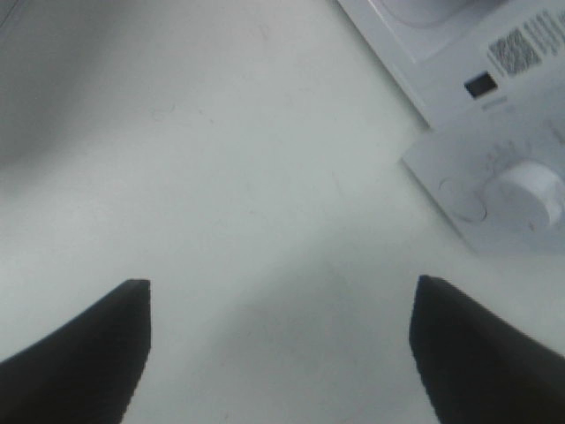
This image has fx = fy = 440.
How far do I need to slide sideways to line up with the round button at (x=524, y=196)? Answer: Close to 12.9 centimetres right.
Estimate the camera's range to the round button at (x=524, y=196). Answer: Roughly 23.3 centimetres.
